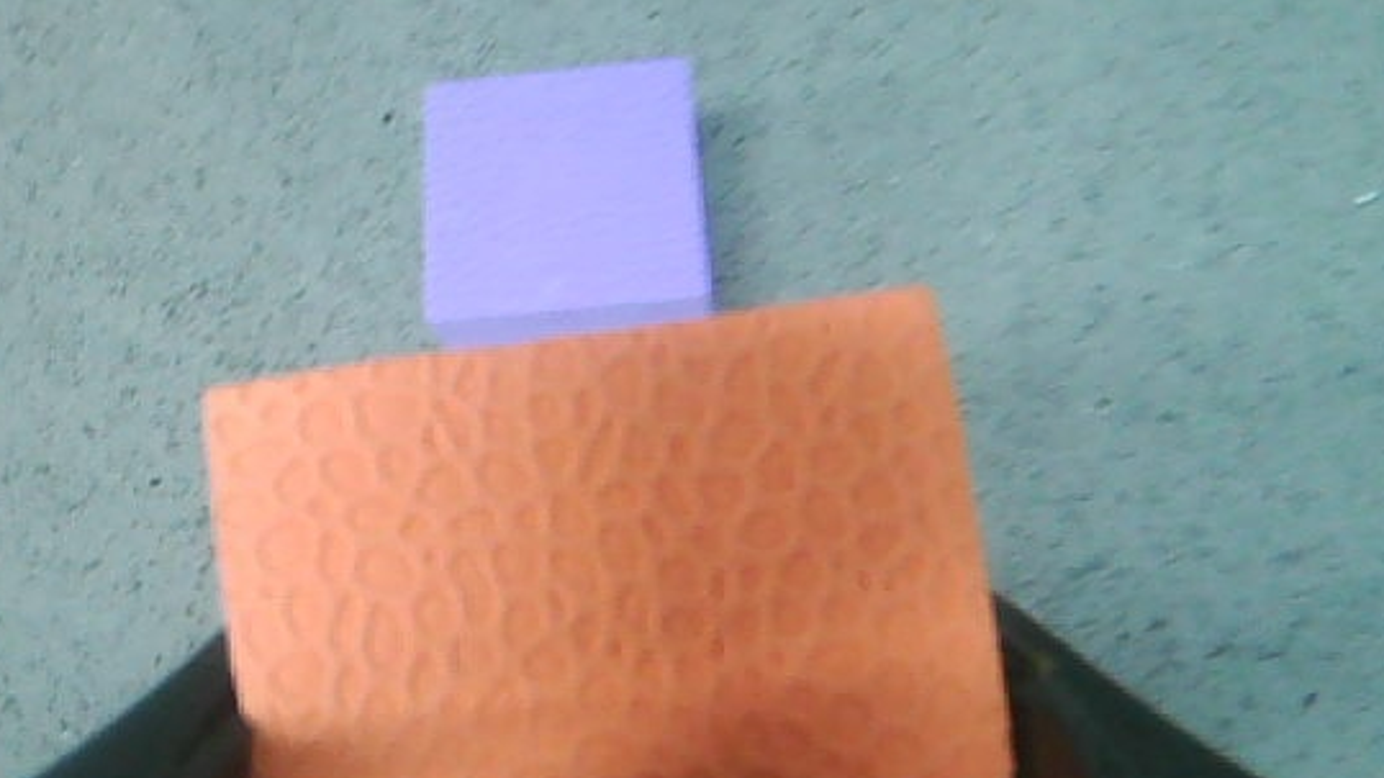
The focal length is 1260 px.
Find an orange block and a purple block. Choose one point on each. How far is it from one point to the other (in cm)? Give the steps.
Orange block: pixel (617, 676), depth ≈ 9.6 cm
Purple block: pixel (566, 214), depth ≈ 26.7 cm
Difference in the image plane ≈ 6.0 cm
Depth difference = 26.7 − 9.6 = 17.1 cm
Total distance = √(difference in the image plane² + depth difference²) = √(6.0² + 17.1²) = 18.1 cm
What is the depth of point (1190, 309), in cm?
30.7
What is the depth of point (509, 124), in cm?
27.7
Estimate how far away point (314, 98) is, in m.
0.358
